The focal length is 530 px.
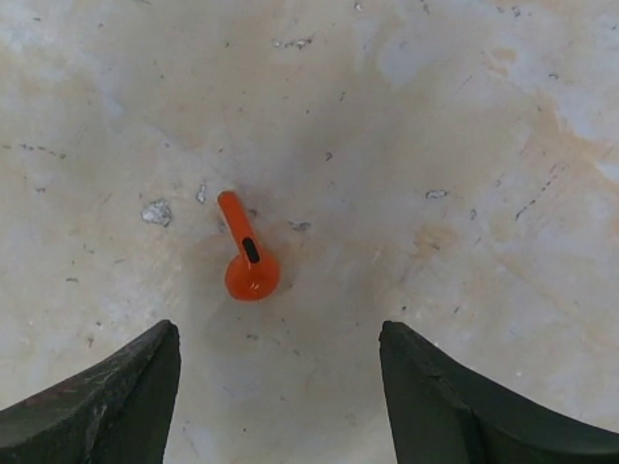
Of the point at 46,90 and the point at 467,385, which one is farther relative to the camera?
the point at 46,90

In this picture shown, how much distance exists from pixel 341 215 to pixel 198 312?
0.175 ft

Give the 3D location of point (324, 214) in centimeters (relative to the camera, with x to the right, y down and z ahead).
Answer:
(0.4, -0.5, 16.1)

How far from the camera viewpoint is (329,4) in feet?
0.511

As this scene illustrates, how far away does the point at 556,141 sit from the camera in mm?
162

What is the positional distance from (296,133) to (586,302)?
10.6 centimetres

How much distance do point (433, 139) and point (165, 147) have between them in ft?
0.265

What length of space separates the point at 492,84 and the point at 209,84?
84mm

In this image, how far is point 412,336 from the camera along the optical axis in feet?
0.422

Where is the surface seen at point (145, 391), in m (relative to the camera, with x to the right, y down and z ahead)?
(-0.035, 0.034, 0.108)

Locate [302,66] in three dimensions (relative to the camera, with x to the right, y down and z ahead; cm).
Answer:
(-0.2, -4.9, 15.7)

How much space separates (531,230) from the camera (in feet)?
0.539

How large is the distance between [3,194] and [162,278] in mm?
54

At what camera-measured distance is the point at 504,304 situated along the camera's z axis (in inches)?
6.53

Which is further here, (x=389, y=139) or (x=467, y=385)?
(x=389, y=139)

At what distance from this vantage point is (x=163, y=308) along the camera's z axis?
161 mm

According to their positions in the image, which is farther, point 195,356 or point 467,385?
point 195,356

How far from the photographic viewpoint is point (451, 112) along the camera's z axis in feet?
0.525

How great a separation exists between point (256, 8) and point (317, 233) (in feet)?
0.223

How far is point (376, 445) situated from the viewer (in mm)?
168

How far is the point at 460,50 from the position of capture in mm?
159
